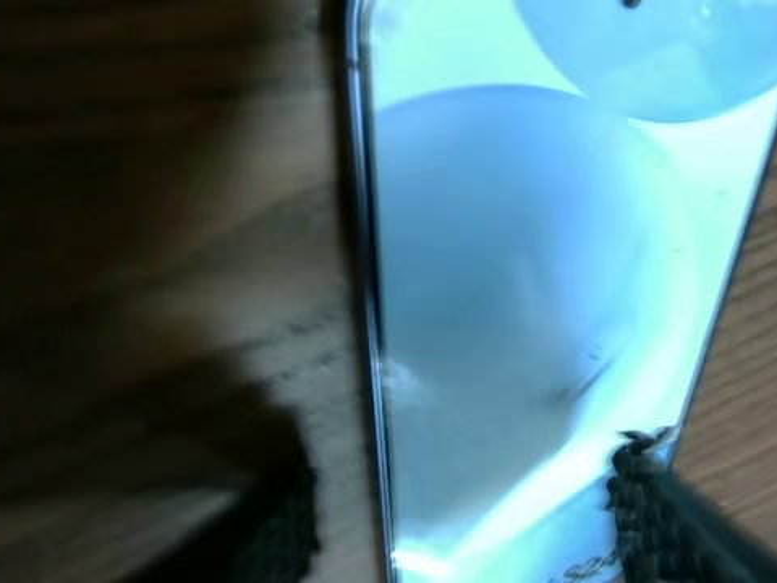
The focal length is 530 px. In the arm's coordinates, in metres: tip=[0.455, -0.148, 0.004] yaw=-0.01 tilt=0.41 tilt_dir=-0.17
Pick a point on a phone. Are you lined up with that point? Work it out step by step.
Phone: pixel (567, 120)
Going straight down, the gripper lands at: (432, 459)
Offset right in the image ≈ 0.019 m
Offset up in the image ≈ 0.061 m
Image right, in the arm's axes = (cos(yaw), sin(yaw)) = (cos(-0.01), sin(-0.01)) = (1.000, -0.010)
Image up, in the arm's axes = (-sin(yaw), cos(yaw)) = (0.010, 1.000)
Move = offset right × image right + offset up × image up = 0.019 × (1.000, -0.010) + 0.061 × (0.010, 1.000) = (0.020, 0.061) m
Target = tip + move = (0.455, -0.148) + (0.020, 0.061) = (0.475, -0.087) m
Distance to move = √(0.020² + 0.061²) = 0.064 m
Lined up (within 0.02 m)? 0.064 ≥ 0.02, so no
